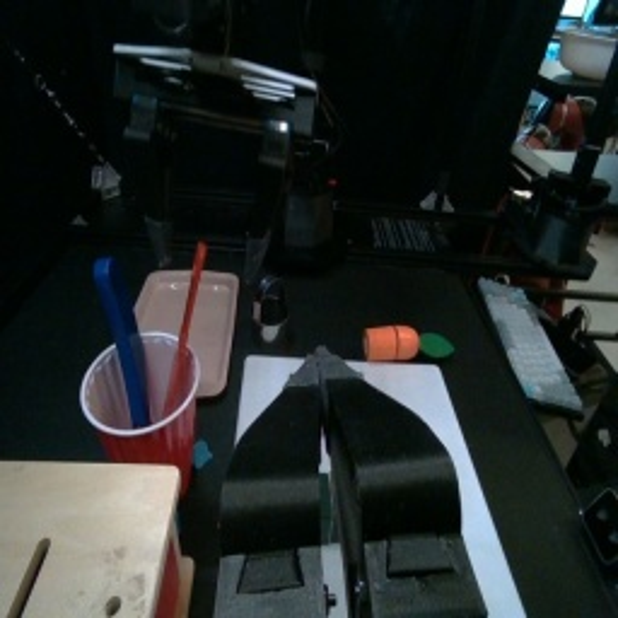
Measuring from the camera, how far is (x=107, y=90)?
831 millimetres

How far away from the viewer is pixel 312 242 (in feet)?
2.350
